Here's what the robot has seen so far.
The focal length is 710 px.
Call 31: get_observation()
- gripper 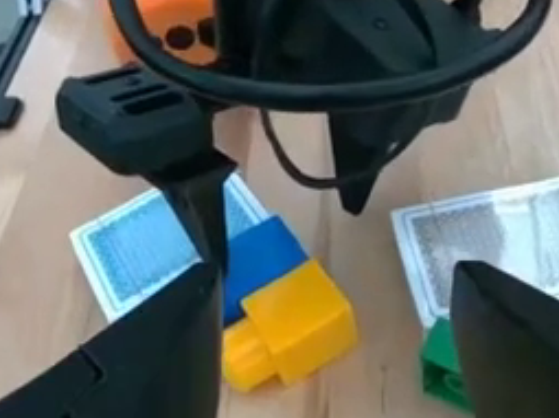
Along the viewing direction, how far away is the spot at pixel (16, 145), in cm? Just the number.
45.0

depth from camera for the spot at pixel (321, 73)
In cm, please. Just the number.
24.6

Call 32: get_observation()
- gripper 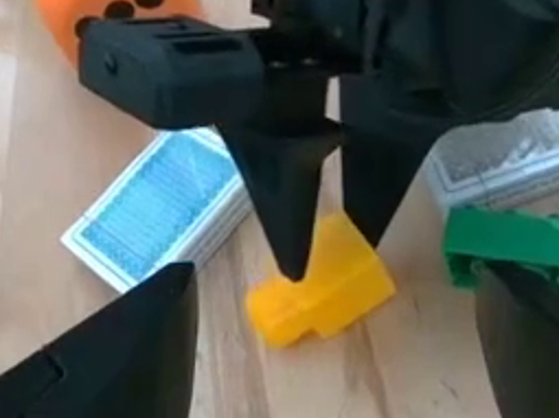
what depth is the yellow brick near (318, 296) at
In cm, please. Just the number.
28.3

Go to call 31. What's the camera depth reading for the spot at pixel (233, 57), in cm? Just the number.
26.7

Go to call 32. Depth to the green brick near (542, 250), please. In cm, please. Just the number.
25.7

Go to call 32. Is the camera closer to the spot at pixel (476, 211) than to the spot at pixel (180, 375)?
No.

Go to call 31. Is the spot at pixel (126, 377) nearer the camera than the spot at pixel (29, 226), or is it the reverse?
spot at pixel (126, 377)

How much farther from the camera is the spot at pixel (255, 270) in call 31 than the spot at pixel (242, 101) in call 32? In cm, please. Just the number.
12.3

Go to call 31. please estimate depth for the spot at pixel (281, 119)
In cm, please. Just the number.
42.1

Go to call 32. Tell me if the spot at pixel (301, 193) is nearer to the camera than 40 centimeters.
Yes.

